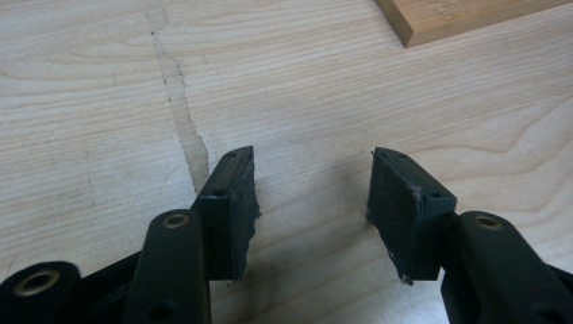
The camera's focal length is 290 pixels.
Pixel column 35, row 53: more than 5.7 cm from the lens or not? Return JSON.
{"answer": true}
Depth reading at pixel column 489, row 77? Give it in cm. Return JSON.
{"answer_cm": 13.5}
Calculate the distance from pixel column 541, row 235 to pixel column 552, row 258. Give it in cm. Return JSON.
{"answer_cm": 0.8}
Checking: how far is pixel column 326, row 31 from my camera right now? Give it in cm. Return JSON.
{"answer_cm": 14.4}
